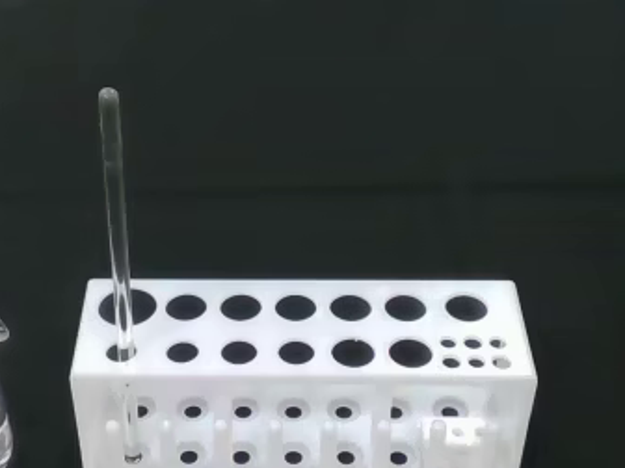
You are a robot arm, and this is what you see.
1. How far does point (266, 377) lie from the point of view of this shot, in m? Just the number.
0.554
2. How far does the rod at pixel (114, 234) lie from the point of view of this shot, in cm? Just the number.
50.5
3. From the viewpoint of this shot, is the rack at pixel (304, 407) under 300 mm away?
No.
